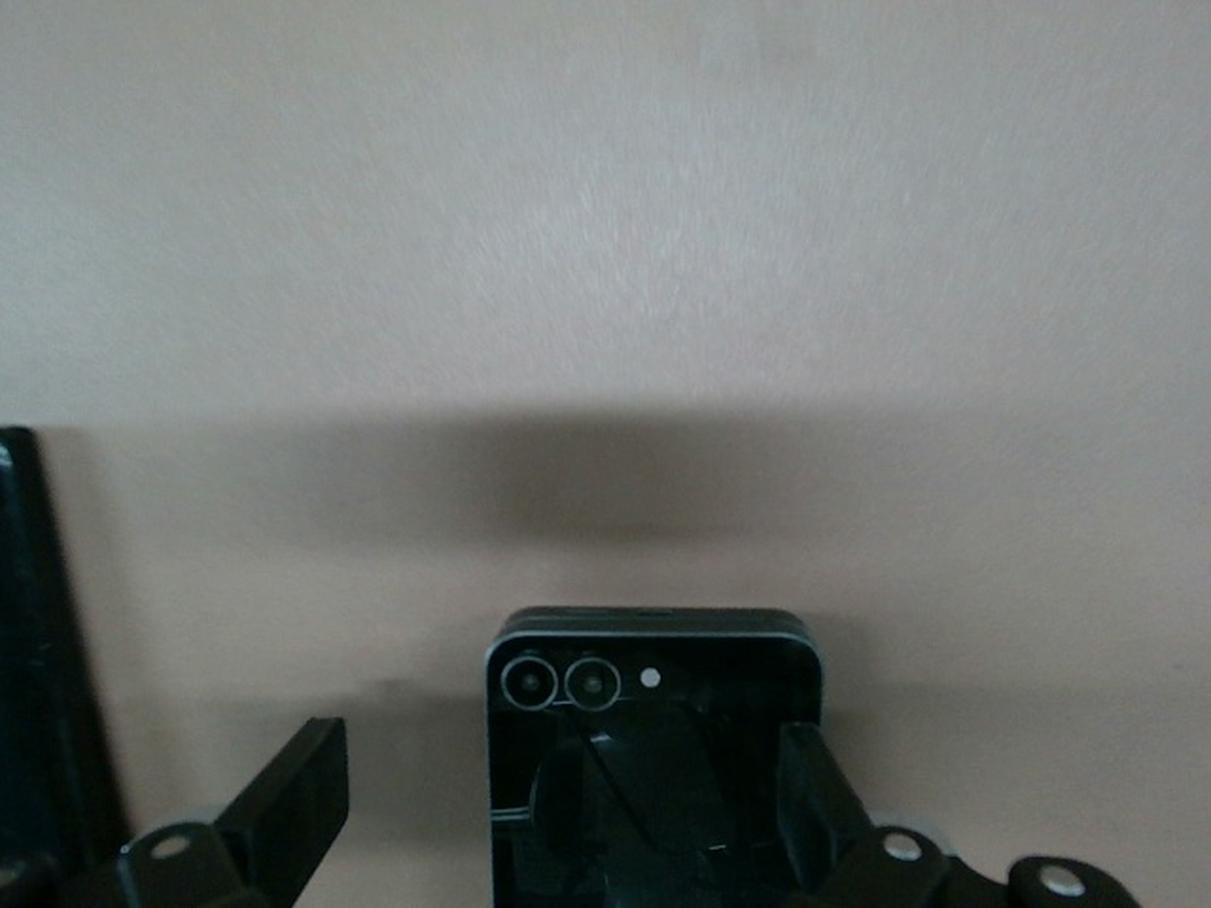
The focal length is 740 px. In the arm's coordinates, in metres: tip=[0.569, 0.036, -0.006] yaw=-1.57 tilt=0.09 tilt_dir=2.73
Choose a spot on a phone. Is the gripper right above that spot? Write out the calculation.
Phone: at (636, 719)
Going straight down, the gripper lands at: (565, 739)
Offset right in the image ≈ 0.016 m
Offset up in the image ≈ 0.010 m
Image right, in the arm's axes = (cos(yaw), sin(yaw)) = (cos(-1.57), sin(-1.57)) = (0.001, -1.000)
Image up, in the arm's axes = (-sin(yaw), cos(yaw)) = (1.000, 0.001)
Move = offset right × image right + offset up × image up = 0.016 × (0.001, -1.000) + 0.010 × (1.000, 0.001) = (0.010, -0.016) m
New position = tip + move = (0.569, 0.036) + (0.010, -0.016) = (0.579, 0.020) m
Length of the move = √(0.010² + (-0.016)²) = 0.019 m
Lined up (within 0.02 m)? 0.019 < 0.02, so yes
